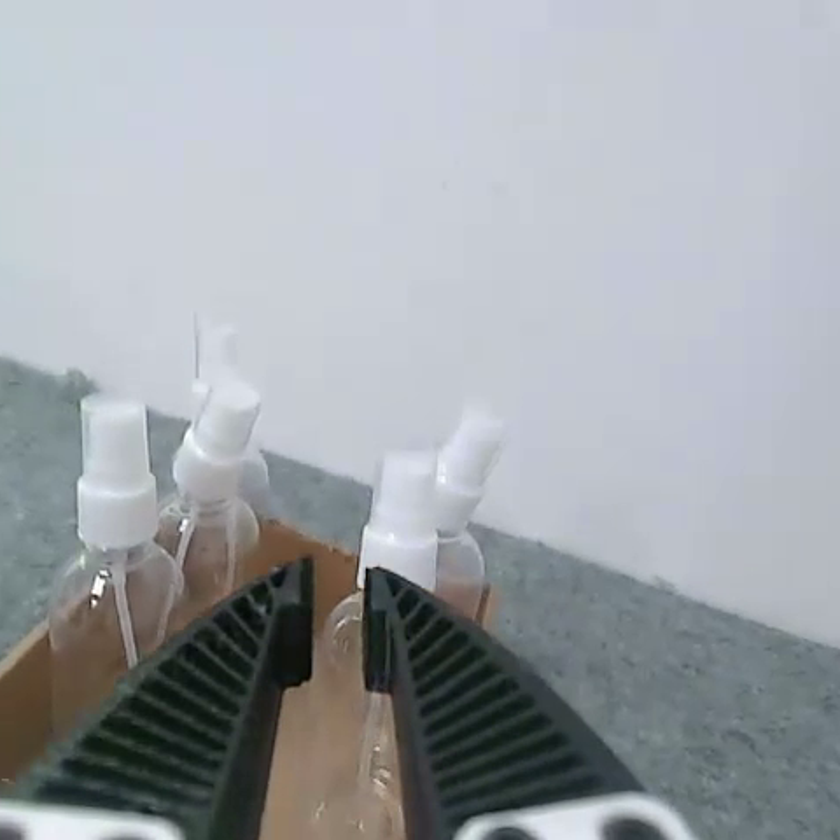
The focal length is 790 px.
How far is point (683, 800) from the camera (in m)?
0.312
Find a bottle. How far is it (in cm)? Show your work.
Pixel: (118, 590)
Opposite edges: (65, 563), (179, 581)
Size in the image = √((179 - 65)² + (581 - 563)²) = 115 px
Actual size ≈ 3.6 cm
Depth = focal length · actual size / size in the image = 790 · 3.6 / 115 = 24.7 cm
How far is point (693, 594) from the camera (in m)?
0.448
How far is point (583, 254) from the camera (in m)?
0.416
